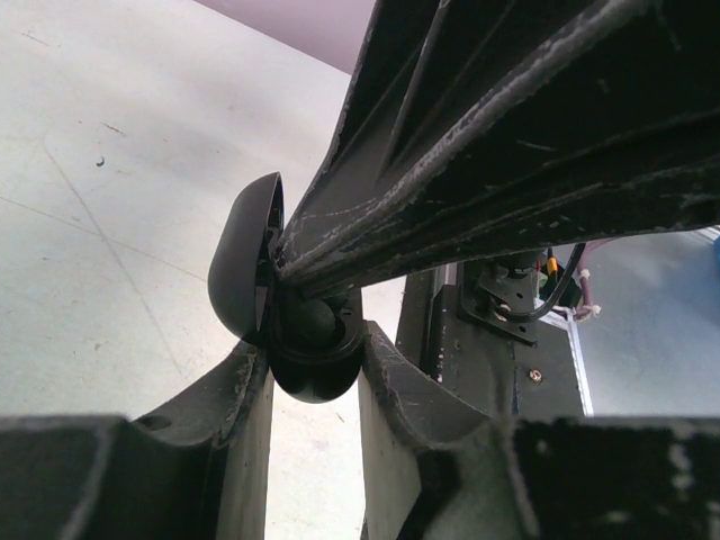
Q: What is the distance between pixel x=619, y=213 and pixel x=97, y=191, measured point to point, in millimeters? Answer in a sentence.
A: The distance separating pixel x=619, y=213 and pixel x=97, y=191 is roughly 343 mm.
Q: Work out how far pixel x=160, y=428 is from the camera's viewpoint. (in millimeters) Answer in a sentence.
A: The estimated depth of pixel x=160, y=428 from the camera is 68 mm.
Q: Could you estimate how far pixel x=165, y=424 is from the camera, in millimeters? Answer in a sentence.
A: The distance from the camera to pixel x=165, y=424 comes out to 70 mm.
